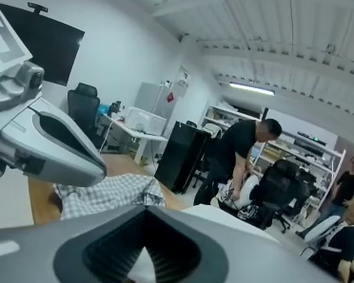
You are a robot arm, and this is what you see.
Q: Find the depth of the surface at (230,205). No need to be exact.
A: 135 cm
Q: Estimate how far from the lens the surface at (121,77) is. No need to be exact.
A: 207 cm
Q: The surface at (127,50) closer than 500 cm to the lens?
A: yes
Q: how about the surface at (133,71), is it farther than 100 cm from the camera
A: yes
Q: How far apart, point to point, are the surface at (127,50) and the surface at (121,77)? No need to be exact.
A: 45 cm
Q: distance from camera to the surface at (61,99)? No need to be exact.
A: 154 cm
